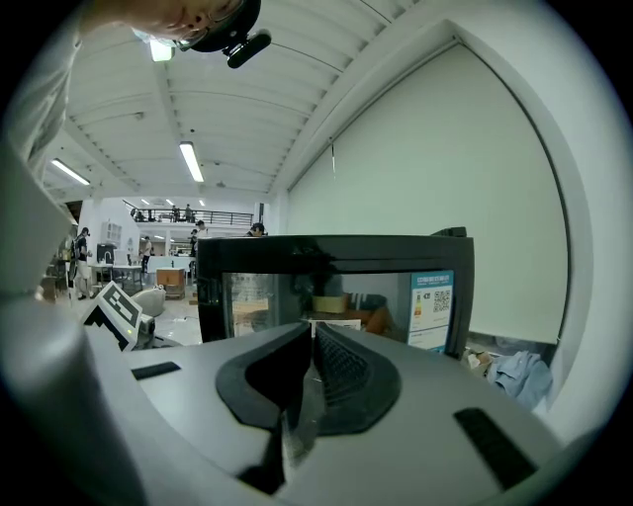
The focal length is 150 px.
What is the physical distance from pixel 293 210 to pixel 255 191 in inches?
62.58

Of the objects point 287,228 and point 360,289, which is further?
point 287,228

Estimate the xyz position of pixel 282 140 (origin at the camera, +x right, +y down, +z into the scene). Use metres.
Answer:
(-0.565, -1.767, 2.086)

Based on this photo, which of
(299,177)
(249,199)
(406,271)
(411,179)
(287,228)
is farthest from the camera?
(249,199)

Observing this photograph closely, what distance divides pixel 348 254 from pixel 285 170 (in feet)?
9.915

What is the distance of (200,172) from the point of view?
211.8cm

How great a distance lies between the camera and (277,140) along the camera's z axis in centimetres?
208.3

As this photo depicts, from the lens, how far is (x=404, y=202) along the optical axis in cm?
93.9

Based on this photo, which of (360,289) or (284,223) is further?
(284,223)

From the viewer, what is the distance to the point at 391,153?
0.996 metres

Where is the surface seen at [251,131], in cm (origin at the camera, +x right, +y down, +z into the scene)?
(-99.1, -178.2, 181.3)

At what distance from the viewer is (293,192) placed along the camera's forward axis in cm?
296.5

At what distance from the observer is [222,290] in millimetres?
163

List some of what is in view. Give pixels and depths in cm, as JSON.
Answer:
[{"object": "blue-and-white label", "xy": [433, 308], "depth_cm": 16.3}]

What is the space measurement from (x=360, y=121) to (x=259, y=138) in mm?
1609

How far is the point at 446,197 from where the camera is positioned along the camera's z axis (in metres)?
0.679

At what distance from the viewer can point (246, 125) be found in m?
1.659

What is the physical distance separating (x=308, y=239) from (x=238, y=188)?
421.0 centimetres
